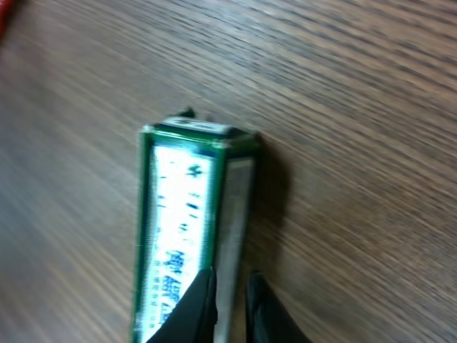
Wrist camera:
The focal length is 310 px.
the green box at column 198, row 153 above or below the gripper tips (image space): Above.
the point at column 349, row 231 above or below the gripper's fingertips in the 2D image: Above.
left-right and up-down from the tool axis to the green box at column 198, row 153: Left by 1.0 centimeters, then up by 3.6 centimeters.
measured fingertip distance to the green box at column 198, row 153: 4.1 centimeters.
